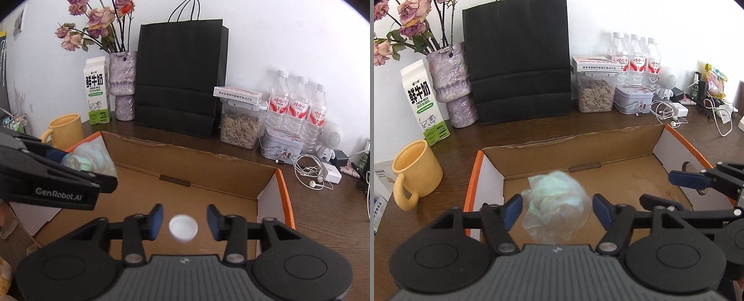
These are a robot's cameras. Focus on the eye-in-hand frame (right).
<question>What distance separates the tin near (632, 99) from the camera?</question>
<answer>16.6 in.</answer>
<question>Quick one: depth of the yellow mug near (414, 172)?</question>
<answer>8.9 in.</answer>
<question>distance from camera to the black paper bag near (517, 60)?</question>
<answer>14.1 in.</answer>
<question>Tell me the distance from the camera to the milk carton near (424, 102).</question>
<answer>12.8 in.</answer>
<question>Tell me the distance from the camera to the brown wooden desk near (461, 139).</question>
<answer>15.8 in.</answer>
